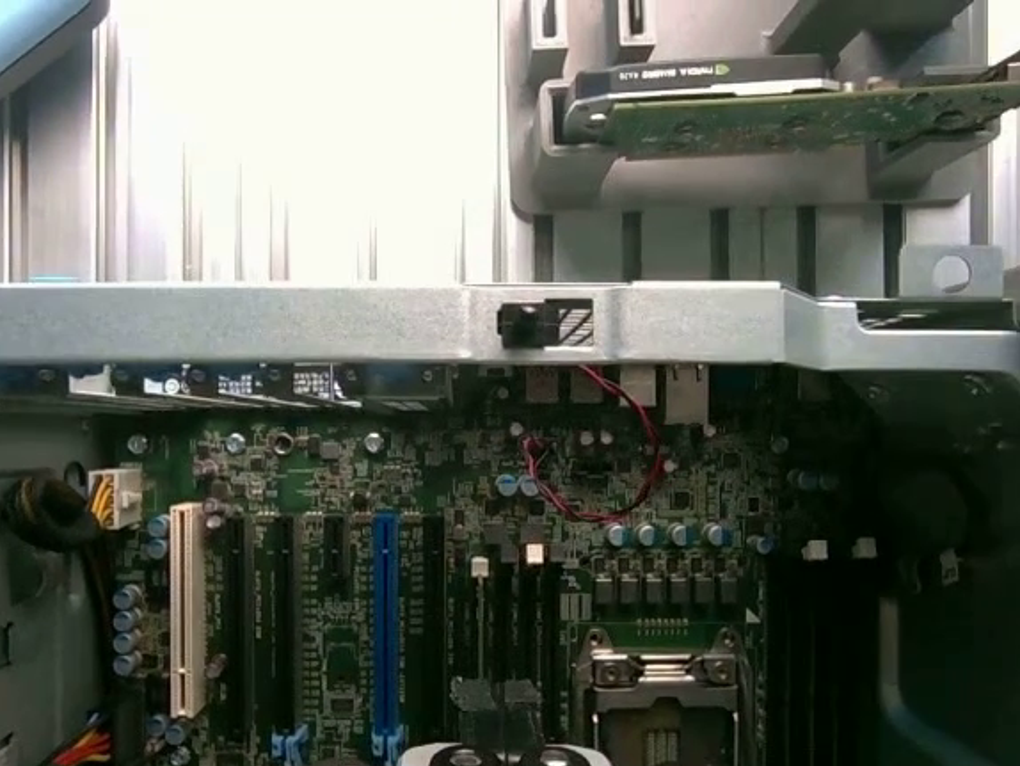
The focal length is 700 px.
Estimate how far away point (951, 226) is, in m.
0.318
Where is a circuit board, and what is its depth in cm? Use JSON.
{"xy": [400, 594], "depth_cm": 29.9}
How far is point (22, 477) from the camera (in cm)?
24.9
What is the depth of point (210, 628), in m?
0.298
